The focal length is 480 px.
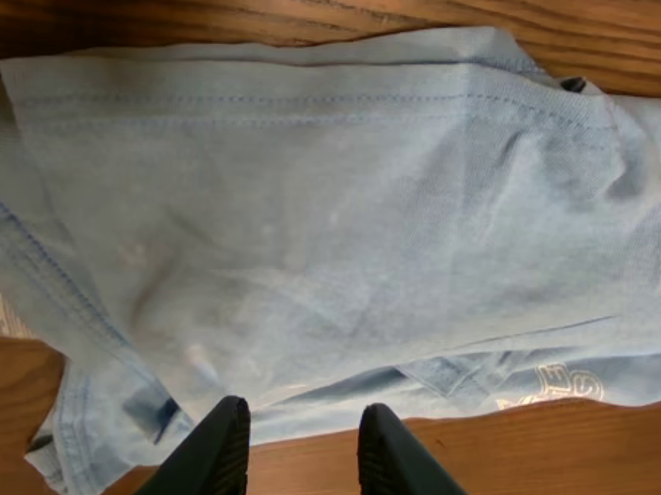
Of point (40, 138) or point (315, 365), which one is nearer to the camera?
point (40, 138)

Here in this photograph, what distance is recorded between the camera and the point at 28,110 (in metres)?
0.12

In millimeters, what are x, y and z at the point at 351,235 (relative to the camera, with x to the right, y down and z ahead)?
(7, -4, 162)

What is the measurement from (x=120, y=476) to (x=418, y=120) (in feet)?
0.66

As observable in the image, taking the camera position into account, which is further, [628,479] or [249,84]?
[628,479]

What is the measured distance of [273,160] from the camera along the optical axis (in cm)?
14.6

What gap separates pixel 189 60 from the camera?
5.18 inches

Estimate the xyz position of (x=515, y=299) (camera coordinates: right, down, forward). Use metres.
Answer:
(0.071, 0.020, 0.185)

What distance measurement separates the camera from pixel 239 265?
0.516 ft

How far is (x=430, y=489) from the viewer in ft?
0.20

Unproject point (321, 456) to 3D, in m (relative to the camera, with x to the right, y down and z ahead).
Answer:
(-0.005, 0.114, 0.258)

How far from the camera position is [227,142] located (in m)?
0.14

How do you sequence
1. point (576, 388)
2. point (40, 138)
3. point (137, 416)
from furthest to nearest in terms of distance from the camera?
point (576, 388) > point (137, 416) > point (40, 138)

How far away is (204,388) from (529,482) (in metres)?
0.26

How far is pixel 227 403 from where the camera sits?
8.8cm

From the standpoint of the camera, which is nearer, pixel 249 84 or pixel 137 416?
pixel 249 84

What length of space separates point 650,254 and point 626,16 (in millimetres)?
88

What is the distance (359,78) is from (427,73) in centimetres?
2.1

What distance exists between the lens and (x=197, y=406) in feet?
0.58

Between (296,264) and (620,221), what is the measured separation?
0.12 meters

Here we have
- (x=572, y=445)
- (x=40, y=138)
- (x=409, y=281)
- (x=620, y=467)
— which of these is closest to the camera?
(x=40, y=138)

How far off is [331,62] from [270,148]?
0.03 metres

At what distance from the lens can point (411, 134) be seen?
15.0 centimetres
